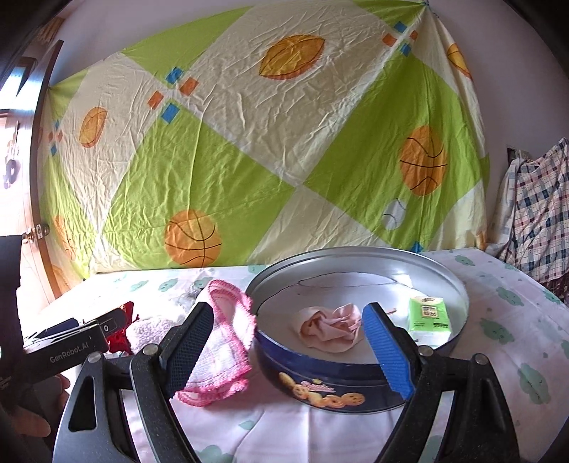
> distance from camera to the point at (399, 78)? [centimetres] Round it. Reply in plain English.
The point at (399, 78) has a depth from the camera of 33cm.
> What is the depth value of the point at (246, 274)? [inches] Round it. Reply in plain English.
The range from the camera to the point at (246, 274) is 18in.
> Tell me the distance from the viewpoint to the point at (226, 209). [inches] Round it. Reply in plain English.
The estimated depth of the point at (226, 209) from the camera is 17in.
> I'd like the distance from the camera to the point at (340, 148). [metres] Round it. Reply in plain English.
The depth of the point at (340, 148) is 0.40m.
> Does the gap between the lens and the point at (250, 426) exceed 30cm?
no
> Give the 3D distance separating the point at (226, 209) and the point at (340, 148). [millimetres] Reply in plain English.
The point at (340, 148) lies at a distance from the point at (226, 209) of about 264mm.
